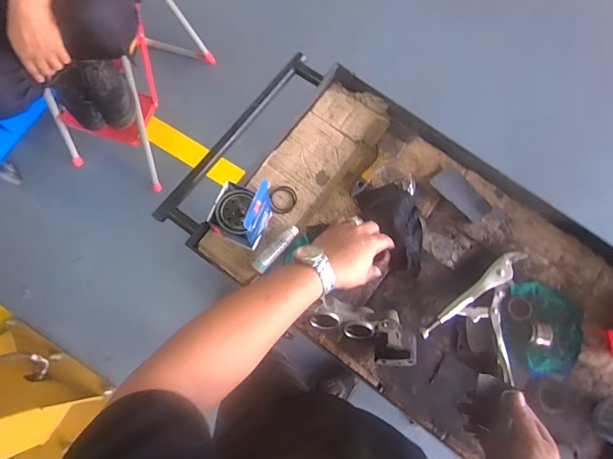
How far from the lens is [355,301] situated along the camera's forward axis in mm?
685

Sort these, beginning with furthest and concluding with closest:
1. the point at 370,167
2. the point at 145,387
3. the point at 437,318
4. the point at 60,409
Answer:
the point at 60,409
the point at 370,167
the point at 437,318
the point at 145,387

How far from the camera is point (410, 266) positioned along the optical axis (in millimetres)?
657

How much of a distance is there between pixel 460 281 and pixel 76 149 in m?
1.531

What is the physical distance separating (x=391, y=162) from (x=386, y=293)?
250 millimetres

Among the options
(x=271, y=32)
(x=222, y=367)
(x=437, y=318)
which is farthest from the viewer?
(x=271, y=32)

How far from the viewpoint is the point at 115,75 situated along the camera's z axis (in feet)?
3.699

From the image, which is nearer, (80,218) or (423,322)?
(423,322)

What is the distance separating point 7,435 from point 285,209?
1.134m

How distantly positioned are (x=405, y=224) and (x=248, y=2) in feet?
4.271

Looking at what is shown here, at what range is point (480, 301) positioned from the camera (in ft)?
2.206

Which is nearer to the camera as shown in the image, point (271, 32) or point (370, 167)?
point (370, 167)

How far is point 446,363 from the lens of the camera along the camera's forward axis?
0.666 meters

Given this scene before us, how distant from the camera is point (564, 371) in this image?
65.6 centimetres

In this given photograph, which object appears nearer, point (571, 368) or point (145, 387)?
point (145, 387)

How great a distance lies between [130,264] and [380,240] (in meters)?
1.237

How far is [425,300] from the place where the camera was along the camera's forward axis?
2.269 ft

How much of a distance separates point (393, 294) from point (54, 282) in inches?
54.61

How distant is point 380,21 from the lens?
5.365ft

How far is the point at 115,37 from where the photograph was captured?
0.802 metres

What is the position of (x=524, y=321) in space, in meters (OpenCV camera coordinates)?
(0.359, 0.153, 0.643)

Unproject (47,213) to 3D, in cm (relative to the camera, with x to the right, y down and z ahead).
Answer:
(-102.9, -6.3, 153.2)

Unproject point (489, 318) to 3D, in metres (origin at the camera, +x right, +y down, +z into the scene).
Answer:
(0.309, 0.151, 0.656)
